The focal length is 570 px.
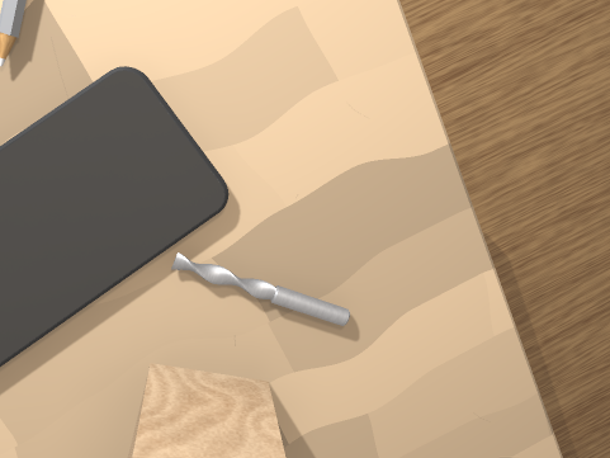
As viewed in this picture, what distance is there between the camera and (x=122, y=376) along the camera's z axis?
28.5 cm

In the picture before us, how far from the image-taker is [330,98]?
0.27 m

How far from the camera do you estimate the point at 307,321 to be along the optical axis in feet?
0.97

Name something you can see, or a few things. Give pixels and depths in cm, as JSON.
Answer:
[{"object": "block", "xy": [213, 453], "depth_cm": 22.7}, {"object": "phone", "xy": [60, 221], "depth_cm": 25.6}]

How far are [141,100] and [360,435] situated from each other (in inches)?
8.26

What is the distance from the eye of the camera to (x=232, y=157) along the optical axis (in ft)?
0.89

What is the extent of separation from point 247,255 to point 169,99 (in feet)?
0.27

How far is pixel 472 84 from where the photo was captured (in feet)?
2.98

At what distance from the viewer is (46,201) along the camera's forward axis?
0.830ft

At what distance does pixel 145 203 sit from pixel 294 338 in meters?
0.10

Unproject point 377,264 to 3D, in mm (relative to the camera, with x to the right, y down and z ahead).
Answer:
(38, 19, 295)

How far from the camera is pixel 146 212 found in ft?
0.86

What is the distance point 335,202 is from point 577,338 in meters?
0.95

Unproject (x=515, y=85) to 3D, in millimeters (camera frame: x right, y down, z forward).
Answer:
(345, -235, 922)

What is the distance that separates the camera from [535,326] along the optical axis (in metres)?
1.03
